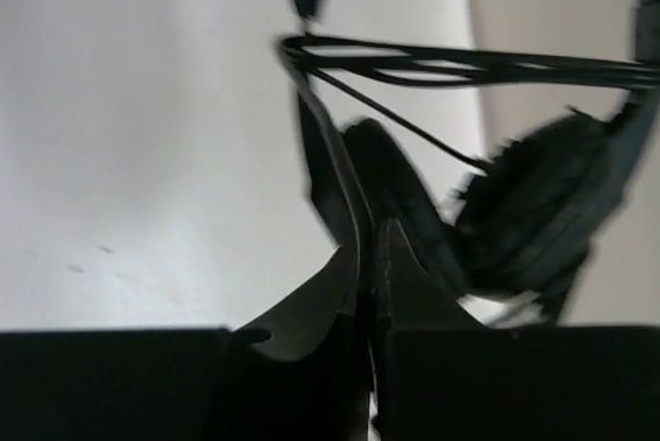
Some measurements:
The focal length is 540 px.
Left or right of the gripper: the earcup near column 533, row 212?

right

if the hand moves 2.6 cm straight ahead, does it still fall short of the earcup near column 533, row 212
Answer yes or no.

yes

